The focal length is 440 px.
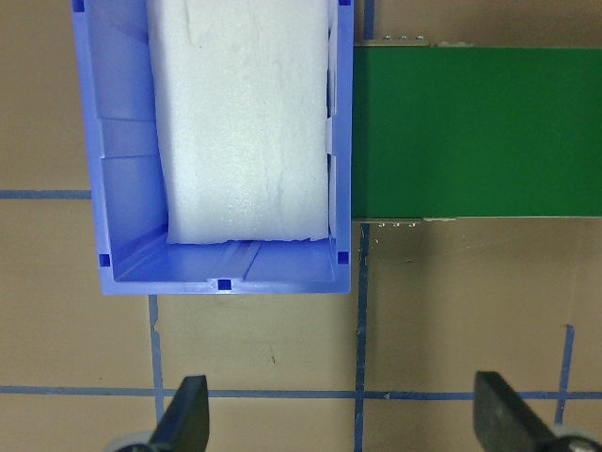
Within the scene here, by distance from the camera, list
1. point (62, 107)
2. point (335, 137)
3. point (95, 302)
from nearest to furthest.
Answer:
point (335, 137) < point (62, 107) < point (95, 302)

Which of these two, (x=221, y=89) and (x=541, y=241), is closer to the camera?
(x=221, y=89)

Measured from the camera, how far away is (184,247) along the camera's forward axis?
1.392ft

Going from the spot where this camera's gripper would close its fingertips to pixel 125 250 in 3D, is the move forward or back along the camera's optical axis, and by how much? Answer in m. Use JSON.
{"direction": "forward", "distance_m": 0.200}

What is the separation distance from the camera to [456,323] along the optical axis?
494 millimetres

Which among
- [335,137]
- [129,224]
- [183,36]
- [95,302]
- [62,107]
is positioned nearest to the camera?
[335,137]

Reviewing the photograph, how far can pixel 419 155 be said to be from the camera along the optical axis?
0.385 m

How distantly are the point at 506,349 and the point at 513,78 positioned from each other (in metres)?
0.304

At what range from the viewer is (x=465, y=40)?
0.433 m

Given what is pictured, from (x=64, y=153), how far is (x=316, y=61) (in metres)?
0.281

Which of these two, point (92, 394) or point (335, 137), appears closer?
point (335, 137)

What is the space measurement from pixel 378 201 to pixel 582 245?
0.842 ft

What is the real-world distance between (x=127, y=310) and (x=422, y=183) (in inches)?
13.83

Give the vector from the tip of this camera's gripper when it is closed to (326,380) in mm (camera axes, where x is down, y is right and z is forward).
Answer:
(124, 14, 350)

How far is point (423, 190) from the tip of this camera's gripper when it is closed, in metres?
0.264

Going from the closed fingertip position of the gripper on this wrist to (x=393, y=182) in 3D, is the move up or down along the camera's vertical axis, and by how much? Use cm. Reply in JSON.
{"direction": "up", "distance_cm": 9.7}

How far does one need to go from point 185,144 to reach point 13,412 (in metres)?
0.401

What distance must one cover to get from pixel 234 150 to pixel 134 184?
0.096m

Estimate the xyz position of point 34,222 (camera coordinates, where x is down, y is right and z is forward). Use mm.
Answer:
(-3, -296, 475)

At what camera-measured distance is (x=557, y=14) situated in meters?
0.429

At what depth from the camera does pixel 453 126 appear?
14.95 inches

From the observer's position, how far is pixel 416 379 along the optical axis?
50.8 cm

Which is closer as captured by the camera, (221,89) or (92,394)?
(221,89)

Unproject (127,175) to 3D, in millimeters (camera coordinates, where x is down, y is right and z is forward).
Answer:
(-42, -150, 367)

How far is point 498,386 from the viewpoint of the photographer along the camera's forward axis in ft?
0.433

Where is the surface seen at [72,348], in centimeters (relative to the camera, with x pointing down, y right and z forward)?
(14.4, -27.0, 50.5)

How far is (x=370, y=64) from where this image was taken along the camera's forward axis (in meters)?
0.370
